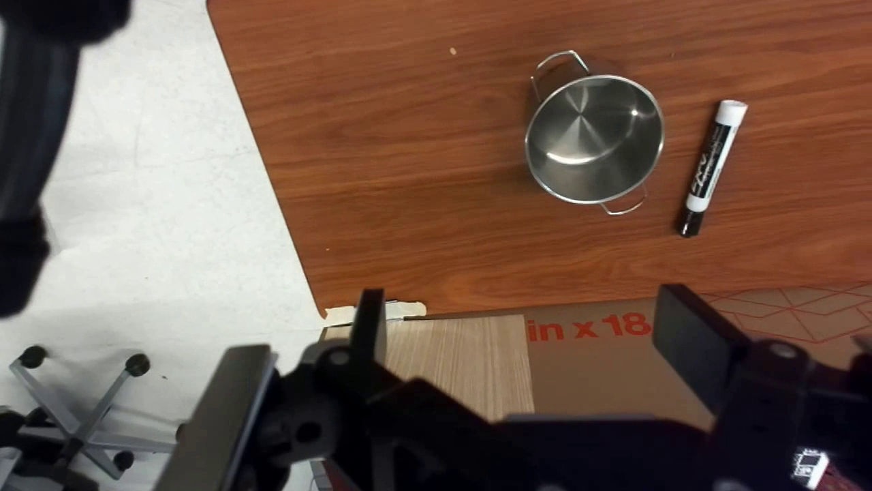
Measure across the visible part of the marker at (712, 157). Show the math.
True span: about 12.4 cm
Opposite edges: (682, 236), (735, 100)
Span in pixels = sqrt((735 - 682)^2 + (236 - 100)^2) = 146 px
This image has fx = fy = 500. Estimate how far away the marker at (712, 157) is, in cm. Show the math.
Depth = focal length * true span / span in pixels = 500 * 12.4 / 146 = 42.5 cm
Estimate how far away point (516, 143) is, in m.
0.436
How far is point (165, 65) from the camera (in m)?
1.243
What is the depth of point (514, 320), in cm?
52.9
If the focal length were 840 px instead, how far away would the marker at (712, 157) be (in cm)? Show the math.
Depth = focal length * true span / span in pixels = 840 * 12.4 / 146 = 71.3 cm
